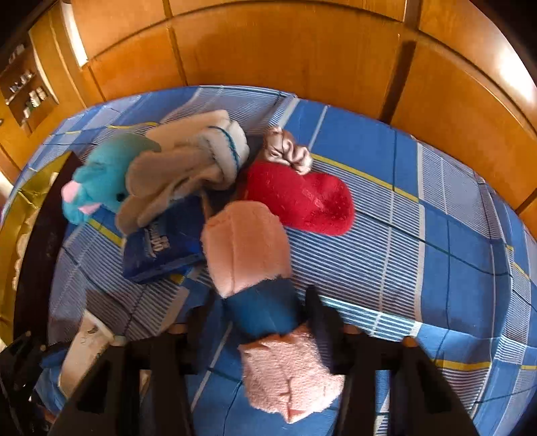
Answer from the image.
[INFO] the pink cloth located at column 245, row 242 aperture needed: 4.3 centimeters
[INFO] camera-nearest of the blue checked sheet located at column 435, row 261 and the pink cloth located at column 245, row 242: The pink cloth
